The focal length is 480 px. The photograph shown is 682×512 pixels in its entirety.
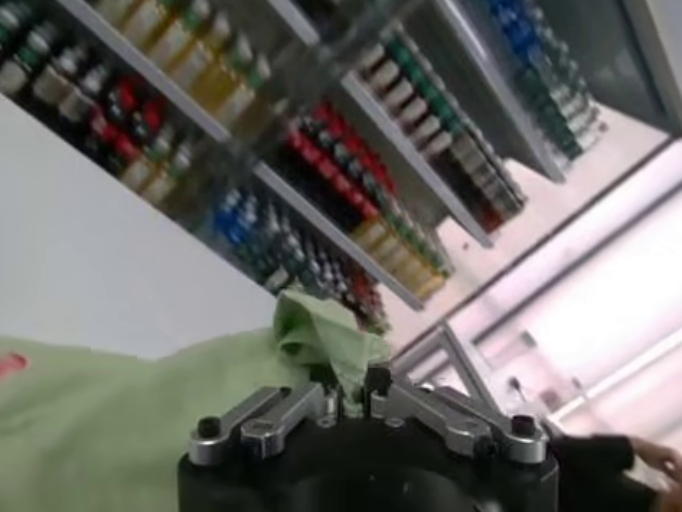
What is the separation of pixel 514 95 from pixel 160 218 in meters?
1.36

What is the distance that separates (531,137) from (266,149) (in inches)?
37.81

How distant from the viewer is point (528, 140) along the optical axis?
1681 mm

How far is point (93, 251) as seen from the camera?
0.41m

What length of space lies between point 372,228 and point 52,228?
1.29 metres

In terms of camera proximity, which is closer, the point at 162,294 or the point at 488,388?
the point at 162,294

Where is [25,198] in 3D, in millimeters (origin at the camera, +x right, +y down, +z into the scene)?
(-260, -47, 379)

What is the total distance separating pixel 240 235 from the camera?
1494mm

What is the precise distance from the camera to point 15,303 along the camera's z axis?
0.31 m

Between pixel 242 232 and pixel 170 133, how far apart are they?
0.36 m

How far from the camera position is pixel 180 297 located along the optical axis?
468 mm

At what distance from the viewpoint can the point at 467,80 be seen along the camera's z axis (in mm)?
1758

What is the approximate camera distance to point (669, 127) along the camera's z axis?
5.286 ft

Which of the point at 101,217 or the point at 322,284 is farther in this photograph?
the point at 322,284

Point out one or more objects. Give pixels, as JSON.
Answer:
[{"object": "pinched green fabric", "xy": [320, 333]}]

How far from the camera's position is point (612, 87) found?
176.0cm

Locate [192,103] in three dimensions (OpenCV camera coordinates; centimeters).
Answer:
(-39.5, -40.4, 124.6)

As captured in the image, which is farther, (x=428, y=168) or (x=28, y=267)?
(x=428, y=168)
